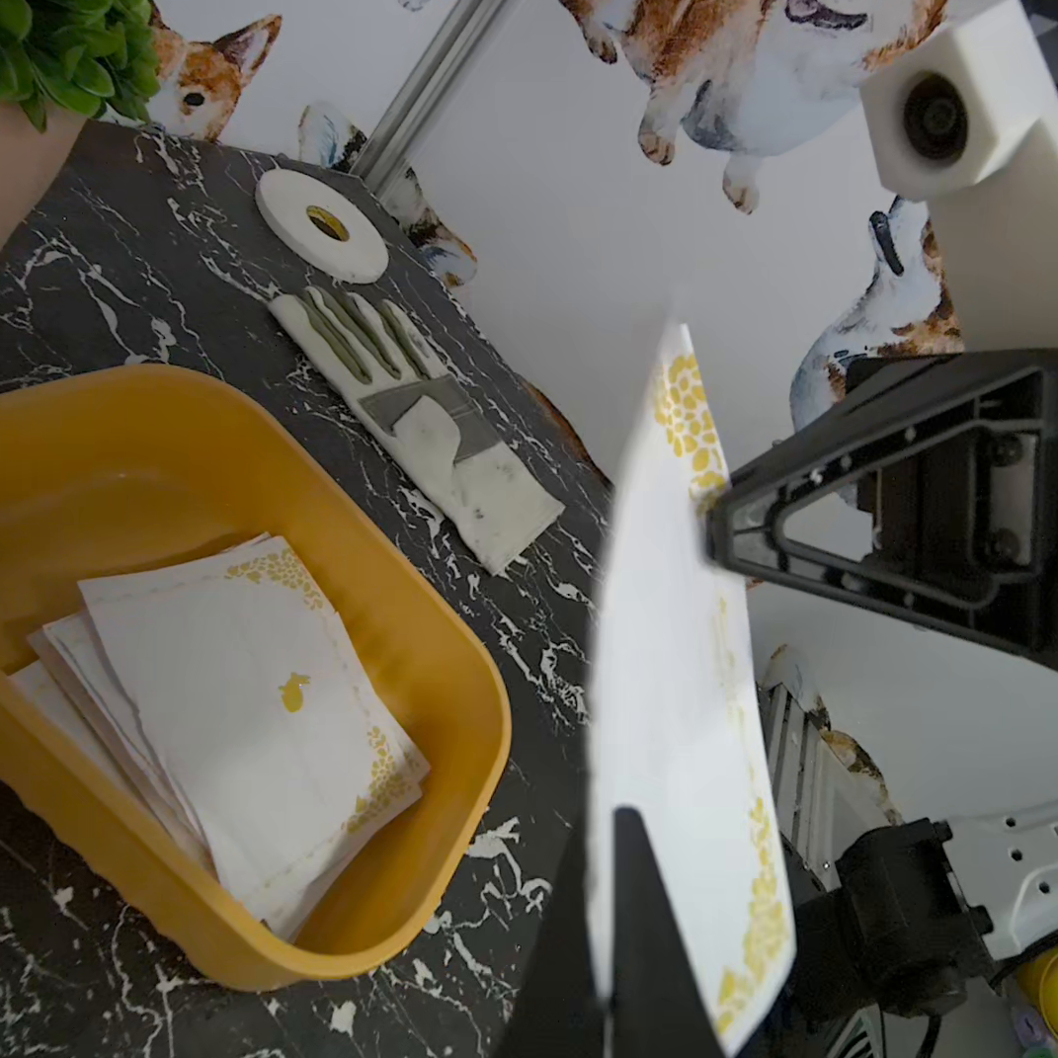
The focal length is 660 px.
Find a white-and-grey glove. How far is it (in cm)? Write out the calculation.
Position in the image: (365, 345)
Edge pixels: (318, 288), (530, 543)
Size in pixels = sqrt((530 - 318)**2 + (543 - 288)**2) = 332 px
Real size ~ 25.3 cm
Depth = focal length * real size / size in pixels = 660 * 25.3 / 332 = 50.3 cm
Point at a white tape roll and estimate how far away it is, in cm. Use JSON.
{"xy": [311, 213], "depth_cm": 59.8}
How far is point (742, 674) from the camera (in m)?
0.141
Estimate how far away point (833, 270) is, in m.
0.634
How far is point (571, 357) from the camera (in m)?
0.742
